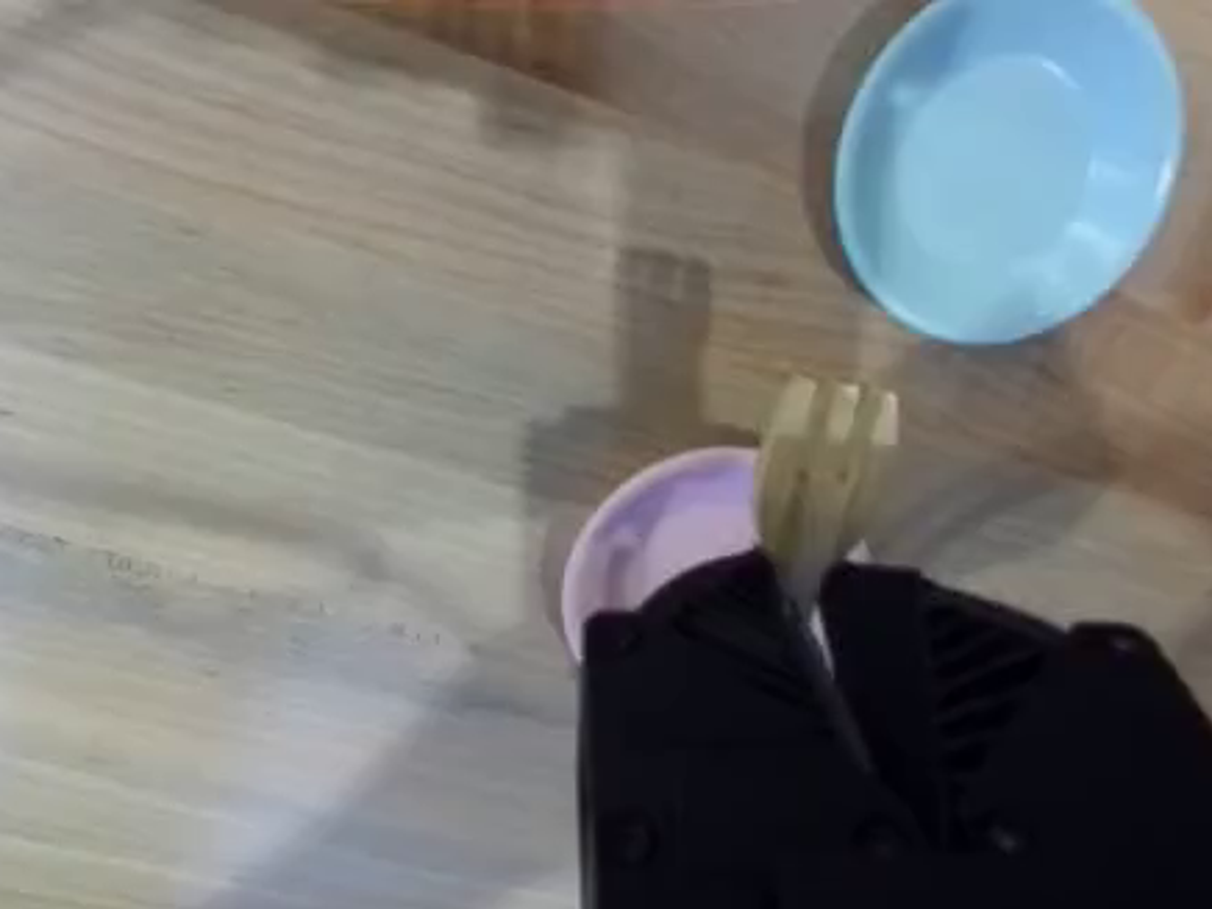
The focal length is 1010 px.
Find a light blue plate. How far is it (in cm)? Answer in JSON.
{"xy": [1010, 137], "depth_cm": 23.2}
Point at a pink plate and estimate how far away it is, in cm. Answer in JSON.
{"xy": [671, 523], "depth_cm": 25.7}
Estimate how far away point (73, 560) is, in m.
0.253
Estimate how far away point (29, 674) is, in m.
0.263
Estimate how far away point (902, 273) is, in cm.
23.7
